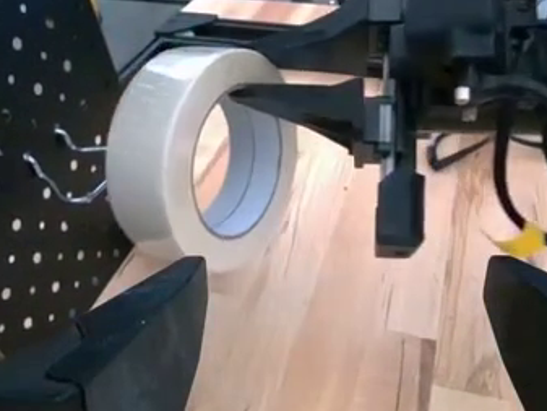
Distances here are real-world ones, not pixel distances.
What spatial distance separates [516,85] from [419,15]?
0.05 metres

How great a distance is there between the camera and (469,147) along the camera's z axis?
0.47 meters

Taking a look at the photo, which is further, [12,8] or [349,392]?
[349,392]

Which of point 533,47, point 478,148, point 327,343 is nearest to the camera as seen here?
point 533,47

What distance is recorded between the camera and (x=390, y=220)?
0.728 ft

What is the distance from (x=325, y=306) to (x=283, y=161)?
11.4cm

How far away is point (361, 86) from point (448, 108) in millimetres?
41

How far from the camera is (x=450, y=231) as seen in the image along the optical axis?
40.1cm

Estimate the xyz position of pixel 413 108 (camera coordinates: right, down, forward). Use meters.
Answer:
(0.066, -0.046, 0.245)

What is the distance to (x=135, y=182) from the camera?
0.24m

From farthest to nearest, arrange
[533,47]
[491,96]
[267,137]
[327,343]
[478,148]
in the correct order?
[478,148]
[327,343]
[267,137]
[533,47]
[491,96]

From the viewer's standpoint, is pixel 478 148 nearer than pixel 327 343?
No

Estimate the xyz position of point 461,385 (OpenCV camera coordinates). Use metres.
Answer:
(0.113, 0.108, 0.309)

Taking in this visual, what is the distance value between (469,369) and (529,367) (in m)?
0.25

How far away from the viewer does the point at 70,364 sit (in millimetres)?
65

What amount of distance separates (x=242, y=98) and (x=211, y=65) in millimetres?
33

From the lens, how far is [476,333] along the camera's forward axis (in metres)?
0.33

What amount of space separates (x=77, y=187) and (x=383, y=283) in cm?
21.2

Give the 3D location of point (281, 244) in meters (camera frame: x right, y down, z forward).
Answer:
(0.007, 0.030, 0.406)

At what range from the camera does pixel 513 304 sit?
9.5 centimetres

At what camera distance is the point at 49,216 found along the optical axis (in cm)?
30.3

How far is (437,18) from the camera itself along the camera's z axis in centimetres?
19.0

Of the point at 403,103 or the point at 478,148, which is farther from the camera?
the point at 478,148
